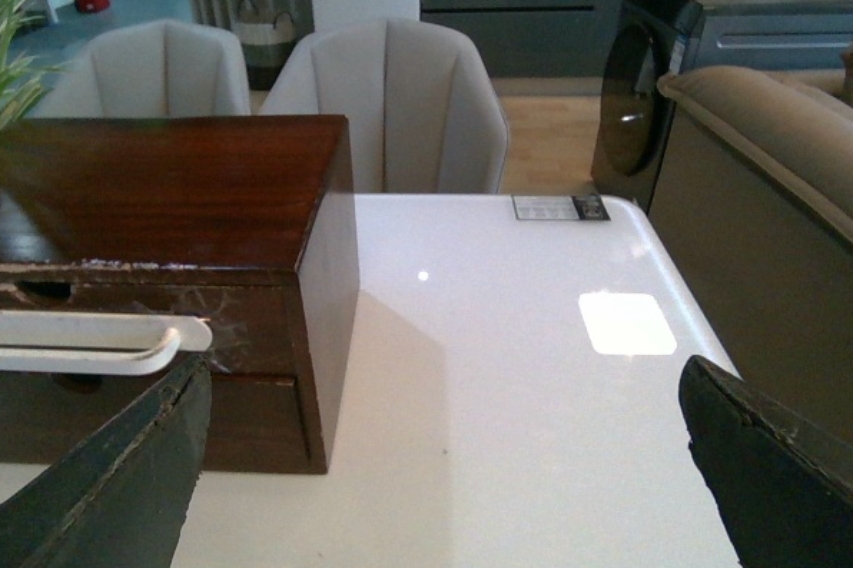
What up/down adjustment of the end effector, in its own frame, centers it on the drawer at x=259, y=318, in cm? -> down 15.5
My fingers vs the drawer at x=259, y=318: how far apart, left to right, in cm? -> left 9.6
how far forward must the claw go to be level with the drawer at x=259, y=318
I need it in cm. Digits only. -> 22.0
